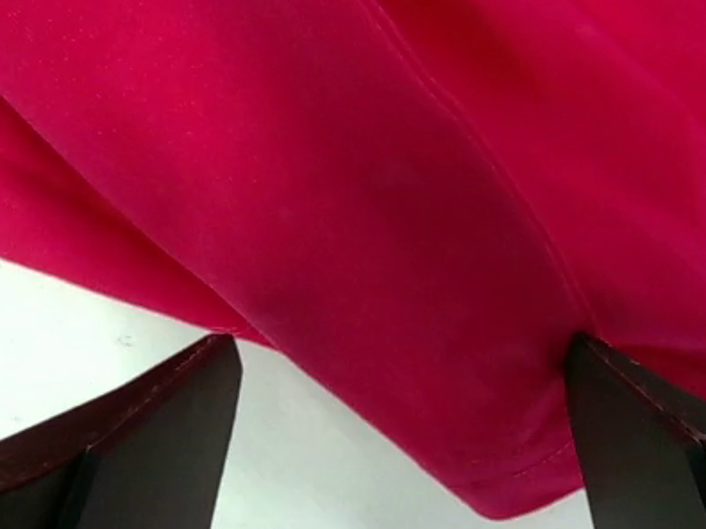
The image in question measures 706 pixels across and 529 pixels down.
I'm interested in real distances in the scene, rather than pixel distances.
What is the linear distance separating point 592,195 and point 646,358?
41mm

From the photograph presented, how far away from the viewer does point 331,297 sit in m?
0.150

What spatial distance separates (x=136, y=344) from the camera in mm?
185

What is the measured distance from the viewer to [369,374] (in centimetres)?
15.8

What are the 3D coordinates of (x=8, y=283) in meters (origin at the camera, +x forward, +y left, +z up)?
(0.176, 0.084, -0.005)

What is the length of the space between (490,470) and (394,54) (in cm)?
10.0

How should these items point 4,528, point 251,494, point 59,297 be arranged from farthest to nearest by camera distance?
point 251,494 > point 59,297 > point 4,528

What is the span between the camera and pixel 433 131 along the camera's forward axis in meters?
0.138

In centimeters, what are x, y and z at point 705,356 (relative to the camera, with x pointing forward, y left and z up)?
(16.1, -8.3, -2.2)

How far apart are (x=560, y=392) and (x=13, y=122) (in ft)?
0.432

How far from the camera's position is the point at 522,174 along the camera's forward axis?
6.19 inches

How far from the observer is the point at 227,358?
14.6cm

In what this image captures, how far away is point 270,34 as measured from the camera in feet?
0.428

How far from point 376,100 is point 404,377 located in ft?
0.202

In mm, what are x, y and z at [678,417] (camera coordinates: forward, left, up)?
(93, -44, -21)

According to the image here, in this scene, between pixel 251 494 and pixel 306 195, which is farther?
pixel 251 494

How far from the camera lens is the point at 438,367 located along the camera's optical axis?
0.157 metres

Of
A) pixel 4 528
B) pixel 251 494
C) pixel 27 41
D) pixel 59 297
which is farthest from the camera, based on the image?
pixel 251 494

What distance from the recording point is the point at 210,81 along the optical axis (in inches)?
5.24

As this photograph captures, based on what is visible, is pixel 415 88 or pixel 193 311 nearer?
pixel 415 88

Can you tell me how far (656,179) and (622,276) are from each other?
0.078 ft

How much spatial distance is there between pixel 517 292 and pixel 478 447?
40 mm

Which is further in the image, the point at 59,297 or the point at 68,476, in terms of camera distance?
the point at 59,297
